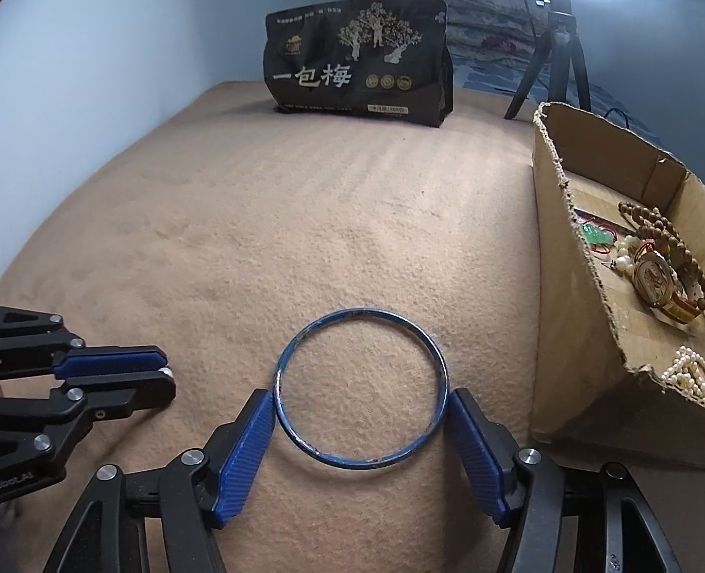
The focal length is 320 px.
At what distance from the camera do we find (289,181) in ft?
0.777

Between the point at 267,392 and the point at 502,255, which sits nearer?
the point at 267,392

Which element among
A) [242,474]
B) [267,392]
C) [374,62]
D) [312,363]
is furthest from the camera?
[374,62]

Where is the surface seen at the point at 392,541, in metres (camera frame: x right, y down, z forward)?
(0.013, 0.087, 0.082)

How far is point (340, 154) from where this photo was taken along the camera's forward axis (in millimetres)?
262

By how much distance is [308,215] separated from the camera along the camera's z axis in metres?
0.203

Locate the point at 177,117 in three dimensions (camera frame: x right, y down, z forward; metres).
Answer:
(-0.324, -0.318, 0.463)

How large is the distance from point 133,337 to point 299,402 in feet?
0.364

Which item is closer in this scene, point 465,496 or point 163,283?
point 465,496

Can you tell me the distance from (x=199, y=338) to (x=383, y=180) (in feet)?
0.540

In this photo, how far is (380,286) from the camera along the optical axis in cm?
15.7

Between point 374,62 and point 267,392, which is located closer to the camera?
point 267,392

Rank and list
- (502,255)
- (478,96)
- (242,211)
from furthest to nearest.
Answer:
(478,96), (242,211), (502,255)

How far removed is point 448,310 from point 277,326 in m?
0.081

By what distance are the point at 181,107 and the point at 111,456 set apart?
0.626 metres

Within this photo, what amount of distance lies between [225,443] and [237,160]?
10.70 inches

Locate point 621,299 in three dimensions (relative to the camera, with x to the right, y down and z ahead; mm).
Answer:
(153, 4, 133)

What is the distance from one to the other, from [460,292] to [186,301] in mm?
148

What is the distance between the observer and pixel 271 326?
14.6cm

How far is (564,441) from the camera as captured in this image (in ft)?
0.314

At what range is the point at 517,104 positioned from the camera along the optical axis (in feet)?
1.073

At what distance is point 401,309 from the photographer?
146 mm

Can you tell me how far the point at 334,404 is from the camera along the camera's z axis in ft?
0.390
